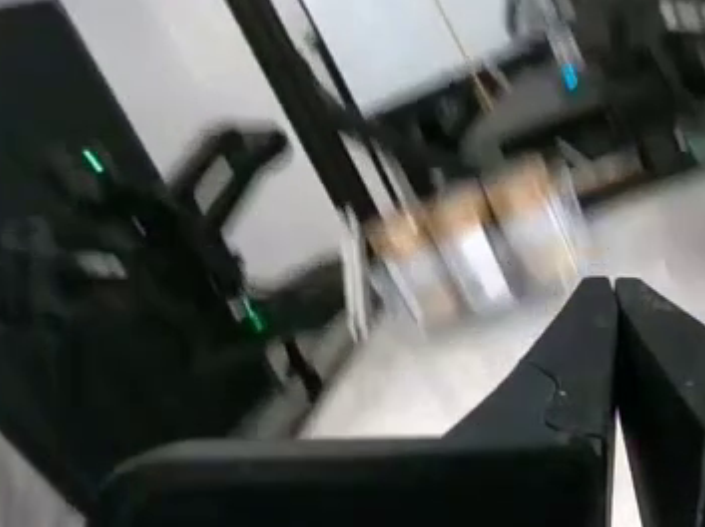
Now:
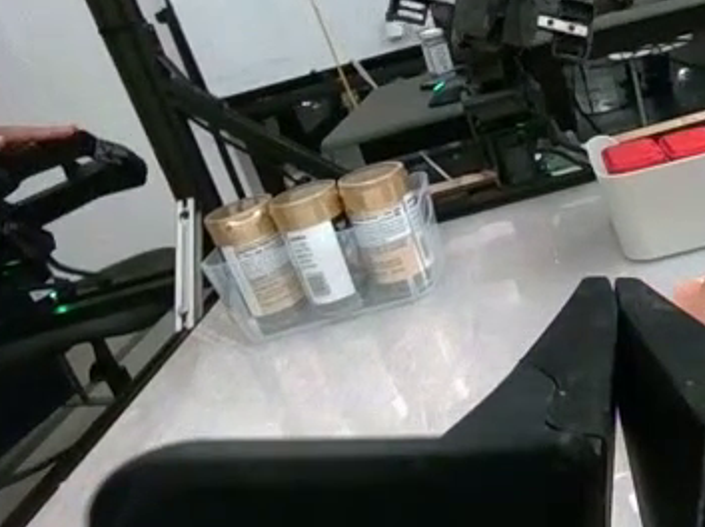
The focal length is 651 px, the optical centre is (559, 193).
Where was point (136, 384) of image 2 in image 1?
[324, 386]
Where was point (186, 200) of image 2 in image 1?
[348, 215]
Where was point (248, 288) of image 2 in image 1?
[410, 294]
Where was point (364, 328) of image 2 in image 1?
[522, 327]
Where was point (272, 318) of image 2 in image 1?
[435, 322]
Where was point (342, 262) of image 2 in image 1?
[495, 263]
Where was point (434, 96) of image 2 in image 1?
[566, 87]
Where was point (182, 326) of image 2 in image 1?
[356, 332]
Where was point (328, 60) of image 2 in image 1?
[460, 62]
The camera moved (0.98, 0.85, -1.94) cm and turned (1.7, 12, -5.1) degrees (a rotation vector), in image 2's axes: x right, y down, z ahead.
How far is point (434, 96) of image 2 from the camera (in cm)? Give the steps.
Match in image 1: (566, 87)
Lens distortion: small
With the camera's turn undone = (566, 87) rotated by (-1.7, -12, 5.1) degrees = (437, 100)
Disparity in y = 100 - 96 = 4 px, too small to triangulate
Depth ~ 123.6 cm
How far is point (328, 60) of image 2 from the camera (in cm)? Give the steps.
Match in image 1: (460, 62)
Lens distortion: small
With the camera's turn undone = (460, 62) rotated by (-1.7, -12, 5.1) degrees = (327, 61)
Disparity in x = 327 - 328 = -1 px, too small to triangulate
Depth ~ 261.9 cm
